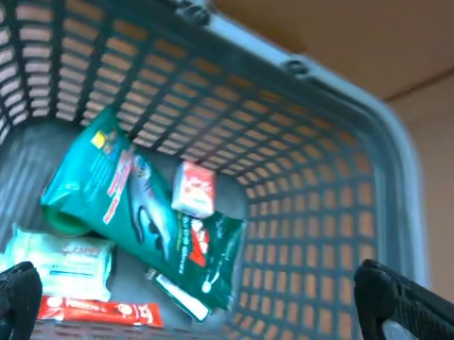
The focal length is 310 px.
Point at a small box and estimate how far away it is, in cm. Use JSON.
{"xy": [193, 202], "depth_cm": 40.7}
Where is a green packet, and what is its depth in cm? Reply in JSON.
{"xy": [107, 196], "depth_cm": 31.2}
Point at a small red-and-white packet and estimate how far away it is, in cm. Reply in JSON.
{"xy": [61, 308], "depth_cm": 32.3}
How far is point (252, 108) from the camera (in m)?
0.32
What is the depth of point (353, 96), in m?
0.29
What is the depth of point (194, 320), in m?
0.41
